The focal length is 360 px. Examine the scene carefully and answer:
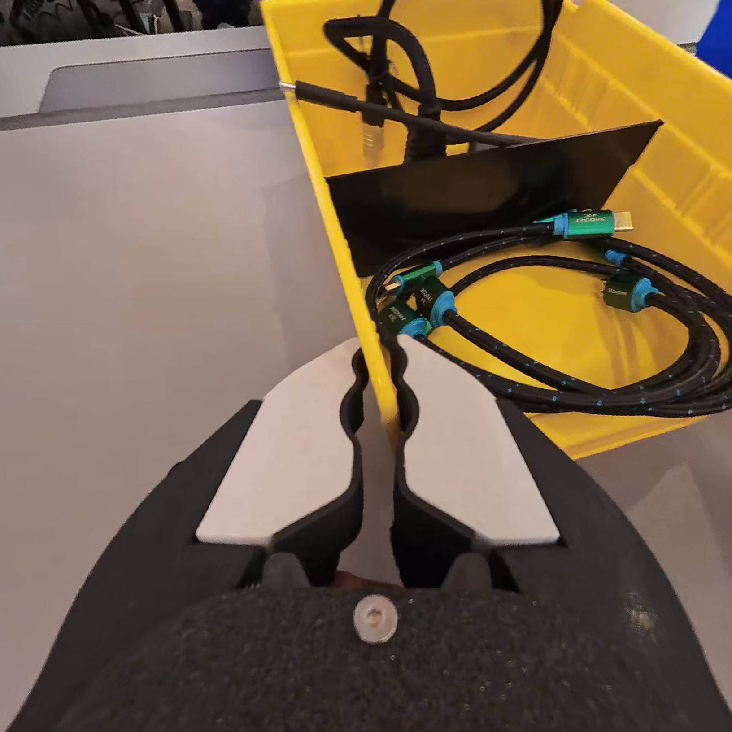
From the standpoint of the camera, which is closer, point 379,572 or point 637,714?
point 637,714

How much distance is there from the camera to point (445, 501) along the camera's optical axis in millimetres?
68

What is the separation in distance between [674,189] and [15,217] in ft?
1.472

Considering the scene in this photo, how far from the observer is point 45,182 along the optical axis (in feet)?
1.005

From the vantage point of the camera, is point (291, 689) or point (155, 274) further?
point (155, 274)

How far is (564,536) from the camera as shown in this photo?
0.062 meters

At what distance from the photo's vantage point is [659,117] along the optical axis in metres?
0.198

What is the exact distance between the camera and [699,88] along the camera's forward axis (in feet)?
0.586

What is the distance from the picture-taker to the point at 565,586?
0.179ft

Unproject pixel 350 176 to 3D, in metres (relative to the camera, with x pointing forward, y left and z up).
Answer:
(0.177, 0.007, 0.092)

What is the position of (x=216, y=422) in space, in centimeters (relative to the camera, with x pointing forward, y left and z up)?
(20.1, 8.1, -3.1)

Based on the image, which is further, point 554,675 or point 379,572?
point 379,572

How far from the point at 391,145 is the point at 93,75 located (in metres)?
0.352

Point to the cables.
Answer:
(603, 356)

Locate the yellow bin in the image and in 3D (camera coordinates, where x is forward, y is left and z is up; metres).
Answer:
(696,179), at (0.186, -0.178, 0.100)

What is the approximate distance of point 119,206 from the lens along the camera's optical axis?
0.953ft

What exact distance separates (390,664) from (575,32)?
35.5 centimetres

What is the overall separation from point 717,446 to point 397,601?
231mm

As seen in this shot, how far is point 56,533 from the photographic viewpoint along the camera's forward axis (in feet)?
0.578
